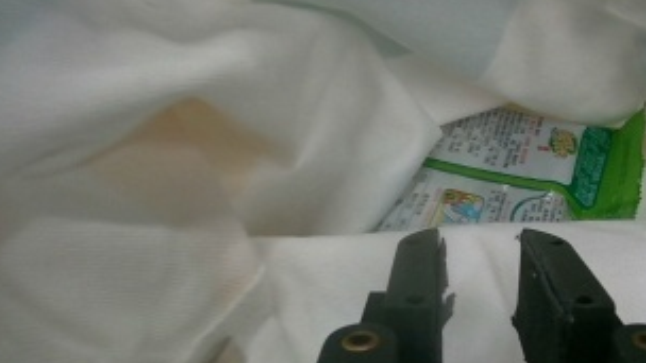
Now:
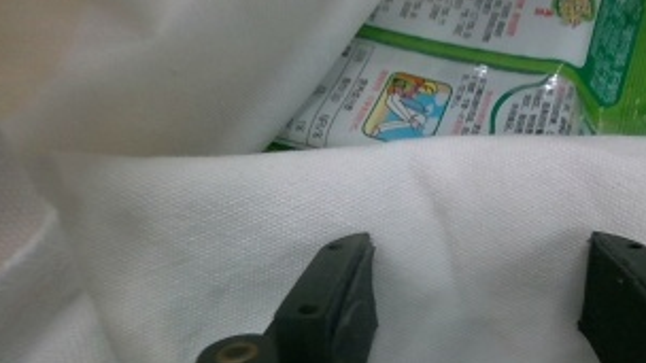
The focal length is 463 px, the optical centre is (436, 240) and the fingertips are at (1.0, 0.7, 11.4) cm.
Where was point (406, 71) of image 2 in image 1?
[454, 188]
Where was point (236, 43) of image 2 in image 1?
[349, 173]
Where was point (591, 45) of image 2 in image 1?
[575, 169]
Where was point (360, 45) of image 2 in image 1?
[423, 171]
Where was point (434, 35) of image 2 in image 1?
[471, 163]
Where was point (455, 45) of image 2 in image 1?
[485, 170]
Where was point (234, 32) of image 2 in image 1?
[347, 166]
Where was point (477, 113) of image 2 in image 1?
[501, 215]
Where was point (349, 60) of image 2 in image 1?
[417, 181]
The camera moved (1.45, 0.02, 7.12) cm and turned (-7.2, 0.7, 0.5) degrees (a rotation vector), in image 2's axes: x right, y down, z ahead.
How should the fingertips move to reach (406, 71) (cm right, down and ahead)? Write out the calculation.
Same point in image 1: (454, 188)
Lens distortion: small
With the camera's turn undone = (454, 188) rotated by (7.2, -0.7, -0.5) degrees = (448, 128)
Parallax in y = 128 − 71 = 57 px
Pixels from centre = 128 − 240 = -112 px
Depth = (focal length × move down − pixels from centre × move ahead) / parallax = (463 × 0.02 − (-112) × 7.12) / 57 = (9.26 − (-797.44)) / 57 = 806.7 / 57 = 14.2 cm
Right of the camera = (x − centre x) × depth / focal length = (406 − 436) × 14.2 / 463 = -0.9 cm
Down from the camera = (y − centre y) × depth / focal length = (71 − 240) × 14.2 / 463 = -5.2 cm
From the fingertips = (right, down, depth) − fingertips = (-0.9, -5.2, 14.2) − (1.0, 0.7, 11.4) = (-1.9, -5.9, 2.8) cm
Between the fingers? no
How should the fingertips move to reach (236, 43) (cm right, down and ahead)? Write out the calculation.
Same point in image 1: (349, 173)
Lens distortion: small
With the camera's turn undone = (349, 173) rotated by (7.2, -0.7, -0.5) degrees = (340, 113)
Parallax in x = 340 − 236 = 104 px
Pixels from centre = 340 − 436 = -96 px
Depth = (focal length × move right − pixels from centre × move ahead) / parallax = (463 × 1.45 − (-96) × 7.12) / 104 = (671.35 − (-683.52)) / 104 = 1354.87 / 104 = 13.0 cm
Right of the camera = (x − centre x) × depth / focal length = (236 − 436) × 13.0 / 463 = -5.6 cm
Down from the camera = (y − centre y) × depth / focal length = (43 − 240) × 13.0 / 463 = -5.5 cm
From the fingertips = (right, down, depth) − fingertips = (-5.6, -5.5, 13.0) − (1.0, 0.7, 11.4) = (-6.6, -6.2, 1.6) cm
Between the fingers? no
